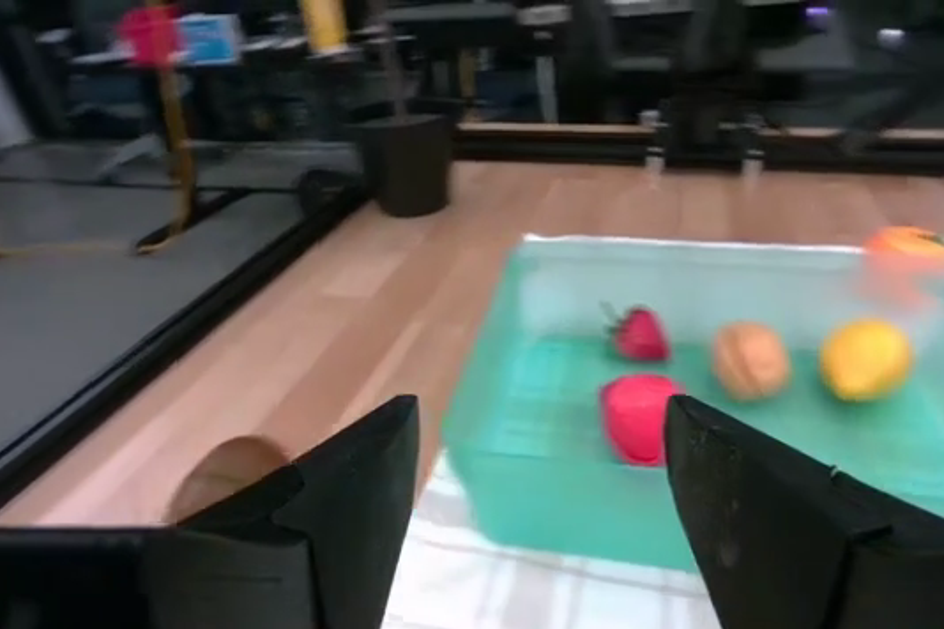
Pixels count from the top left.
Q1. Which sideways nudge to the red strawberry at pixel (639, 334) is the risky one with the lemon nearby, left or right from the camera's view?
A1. right

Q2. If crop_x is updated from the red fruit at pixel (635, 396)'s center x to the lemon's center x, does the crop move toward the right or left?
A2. right

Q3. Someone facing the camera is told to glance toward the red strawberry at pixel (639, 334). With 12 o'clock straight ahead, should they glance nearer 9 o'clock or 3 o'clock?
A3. 9 o'clock

